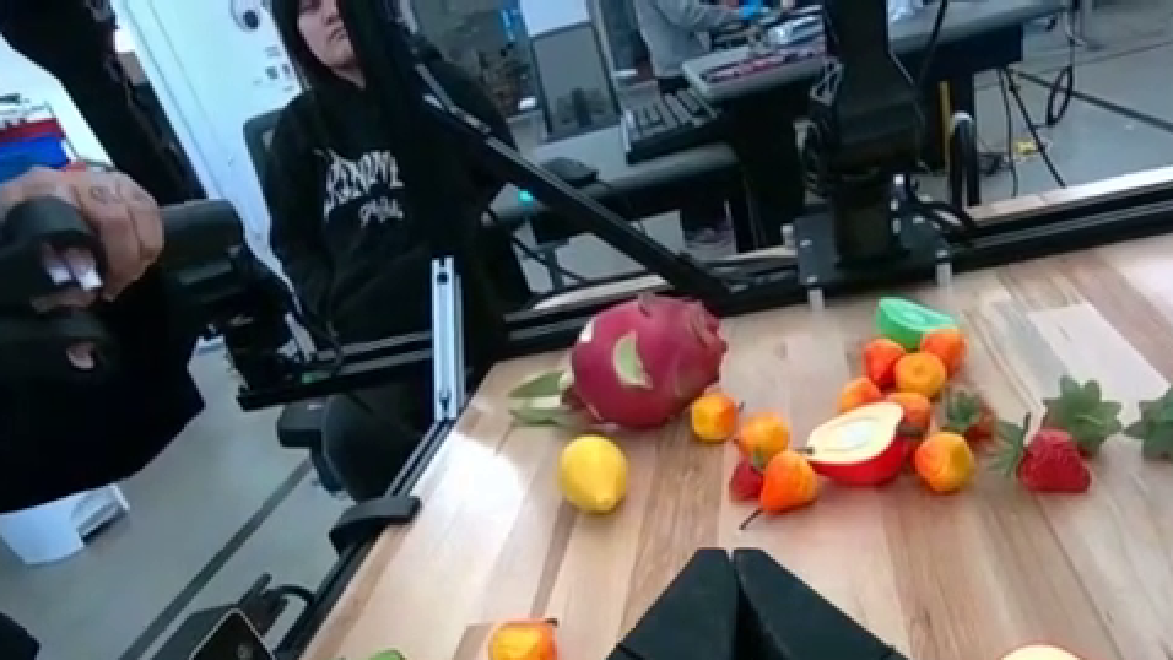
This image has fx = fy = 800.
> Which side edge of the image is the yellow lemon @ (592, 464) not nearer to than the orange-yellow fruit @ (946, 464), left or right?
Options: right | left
right
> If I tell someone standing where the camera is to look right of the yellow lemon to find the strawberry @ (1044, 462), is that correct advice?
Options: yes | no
yes
